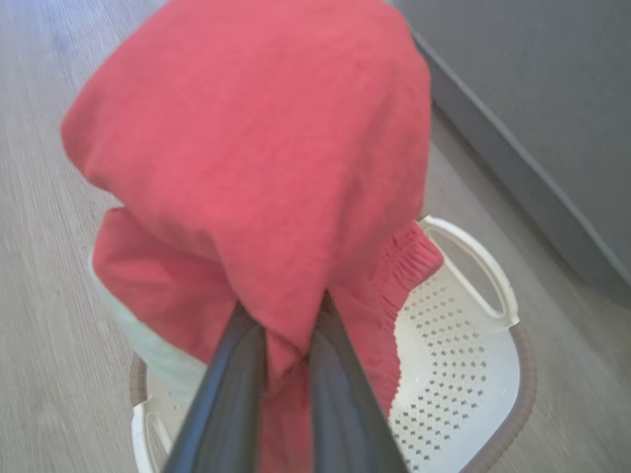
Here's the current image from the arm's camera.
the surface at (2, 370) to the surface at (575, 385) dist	28.0 inches
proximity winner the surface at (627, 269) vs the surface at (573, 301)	The surface at (627, 269)
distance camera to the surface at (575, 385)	16.5 inches
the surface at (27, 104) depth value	19.3 inches
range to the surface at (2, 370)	13.9 inches
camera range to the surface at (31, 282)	15.5 inches
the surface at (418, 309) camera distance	14.9 inches
